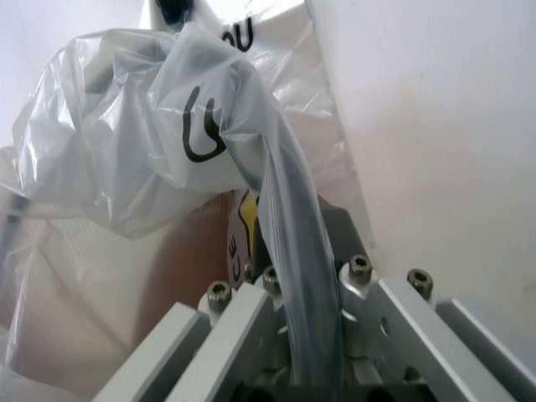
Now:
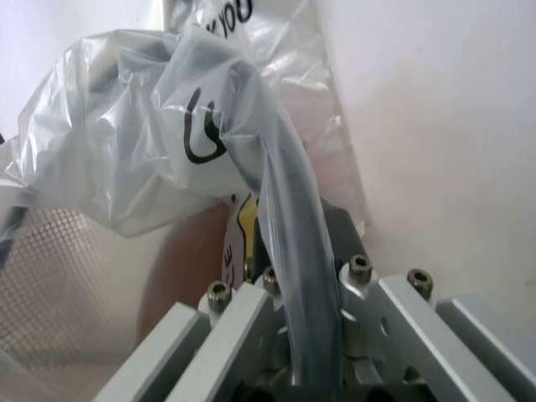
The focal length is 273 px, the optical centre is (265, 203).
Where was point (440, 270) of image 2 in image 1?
[445, 283]
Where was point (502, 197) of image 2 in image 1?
[500, 209]
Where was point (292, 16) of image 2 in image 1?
[295, 45]
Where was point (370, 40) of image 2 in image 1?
[373, 67]
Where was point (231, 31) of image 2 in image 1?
hidden
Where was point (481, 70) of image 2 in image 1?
[478, 93]
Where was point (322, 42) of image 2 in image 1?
[325, 70]
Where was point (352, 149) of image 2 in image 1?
[356, 173]
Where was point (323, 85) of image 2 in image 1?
[327, 113]
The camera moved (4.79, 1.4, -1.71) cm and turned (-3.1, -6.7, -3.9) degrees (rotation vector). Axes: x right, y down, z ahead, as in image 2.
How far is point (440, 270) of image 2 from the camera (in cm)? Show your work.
Same point in image 1: (445, 283)
Lens distortion: small, but non-square pixels can throw off triangulation
Depth ≈ 35.7 cm
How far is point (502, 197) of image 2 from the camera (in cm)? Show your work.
Same point in image 1: (500, 209)
Lens distortion: small
Corrected for the turn = (500, 209) rotated by (3.1, 6.7, 3.9) degrees = (561, 213)
Parallax in x = 561 − 502 = 59 px
Pixels from centre = 561 − 265 = 296 px
Depth = (focal length × move right − pixels from centre × move ahead) / parallax = (273 × 4.79 − 296 × (-1.71)) / 59 = (1307.67 − (-506.16)) / 59 = 1813.83 / 59 = 30.7 cm
